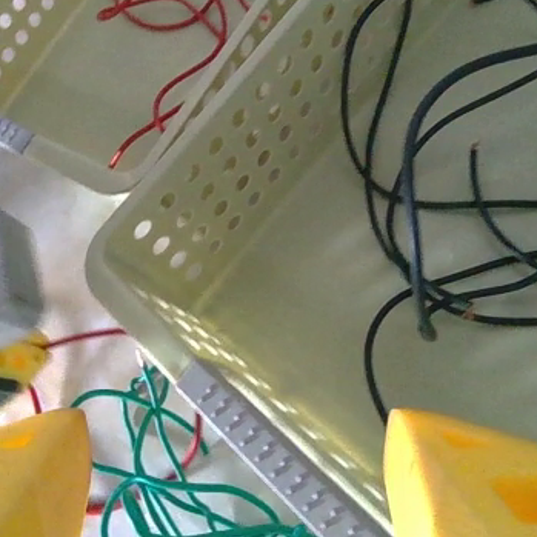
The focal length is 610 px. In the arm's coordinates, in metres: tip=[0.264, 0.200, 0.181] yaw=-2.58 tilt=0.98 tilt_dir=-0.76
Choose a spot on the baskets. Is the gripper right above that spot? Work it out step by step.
Baskets: at (202, 220)
Where the gripper would land: (349, 479)
Error right in the image: about -0.059 m
Error up in the image: about 0.107 m
Image right, in the arm's axes = (cos(yaw), sin(yaw)) = (cos(-2.58), sin(-2.58)) = (-0.846, -0.533)
Image up, in the arm's axes = (-sin(yaw), cos(yaw)) = (0.533, -0.846)
Move = error right * image right + error up * image up = -0.059 * (-0.846, -0.533) + 0.107 * (0.533, -0.846) = (0.107, -0.059) m
Goal = tip + move = (0.264, 0.200) + (0.107, -0.059) = (0.371, 0.141) m
Distance to move = sqrt(0.107^2 + (-0.059)^2) = 0.122 m
Lined up (within 0.02 m)? 0.122 >= 0.02, so no
